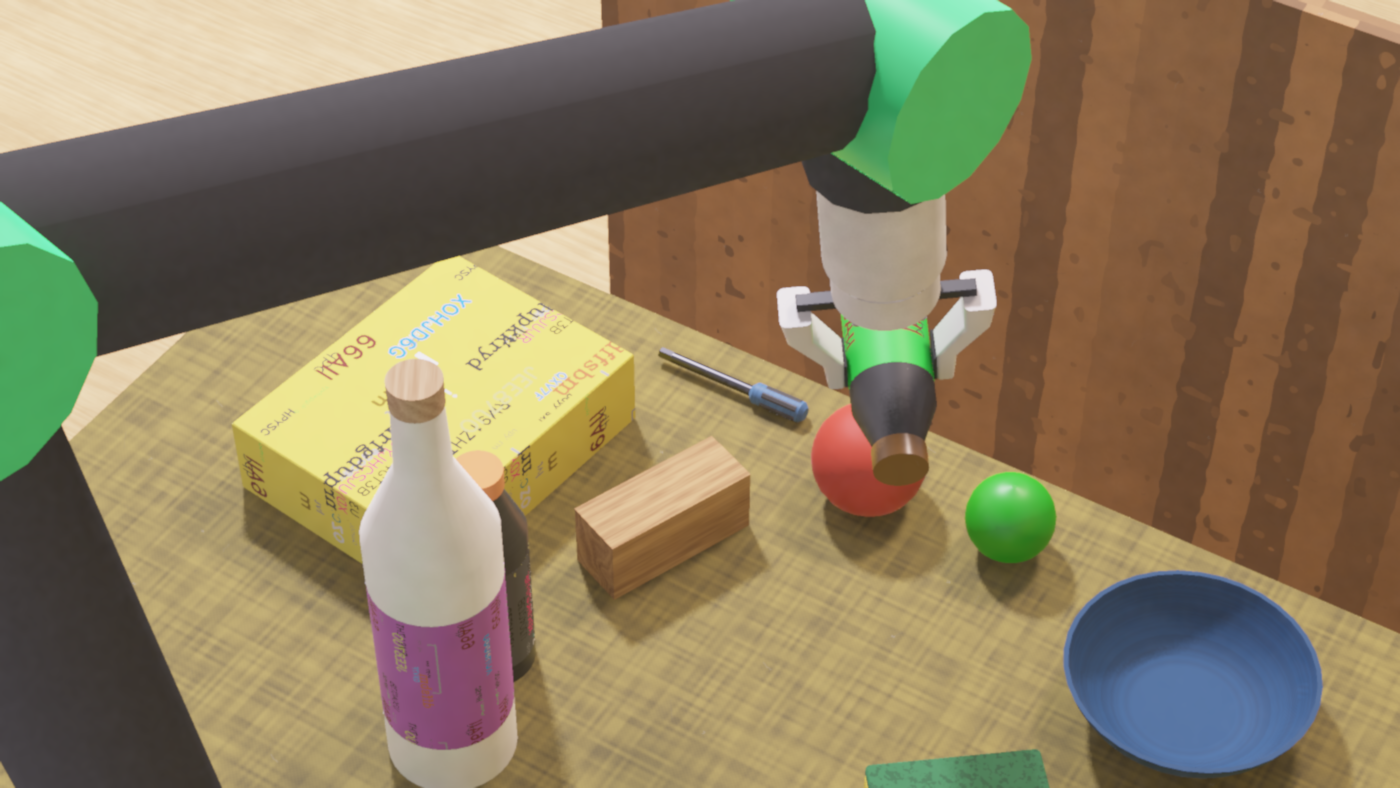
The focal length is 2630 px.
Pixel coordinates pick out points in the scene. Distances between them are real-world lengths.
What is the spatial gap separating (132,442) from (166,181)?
826mm

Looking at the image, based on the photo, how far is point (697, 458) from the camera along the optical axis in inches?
64.74

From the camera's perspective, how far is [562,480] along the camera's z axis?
1.692 m

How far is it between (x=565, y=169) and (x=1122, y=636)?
0.661 meters

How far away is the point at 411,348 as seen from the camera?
1.696 meters

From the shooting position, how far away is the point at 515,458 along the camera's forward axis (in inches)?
64.14

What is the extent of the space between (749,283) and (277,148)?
1.339m

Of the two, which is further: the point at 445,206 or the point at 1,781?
the point at 1,781

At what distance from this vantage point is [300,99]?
38.81 inches

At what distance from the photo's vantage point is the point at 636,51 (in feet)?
3.581

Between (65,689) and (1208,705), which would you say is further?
(1208,705)

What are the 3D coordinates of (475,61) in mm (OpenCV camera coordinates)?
(-89, -132, 1048)

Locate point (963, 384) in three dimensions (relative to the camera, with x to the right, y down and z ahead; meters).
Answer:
(0.222, -0.008, 2.213)

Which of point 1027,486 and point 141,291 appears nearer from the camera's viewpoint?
point 141,291

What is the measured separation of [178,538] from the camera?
1.661 m

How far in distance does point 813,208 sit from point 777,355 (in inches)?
7.44

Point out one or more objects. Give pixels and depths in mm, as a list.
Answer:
- bottle (892, 397): 1400 mm
- block (662, 517): 1610 mm

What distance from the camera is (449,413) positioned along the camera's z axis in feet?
5.430
